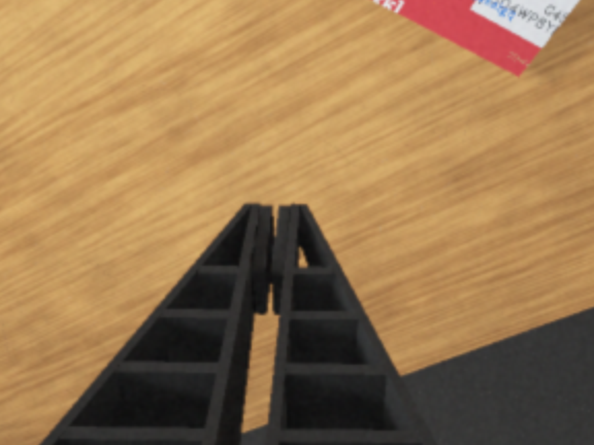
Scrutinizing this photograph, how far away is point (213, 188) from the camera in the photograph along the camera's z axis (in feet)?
1.706

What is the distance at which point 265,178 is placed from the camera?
509 mm

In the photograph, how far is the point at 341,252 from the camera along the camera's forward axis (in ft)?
1.818

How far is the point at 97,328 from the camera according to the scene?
64.1cm
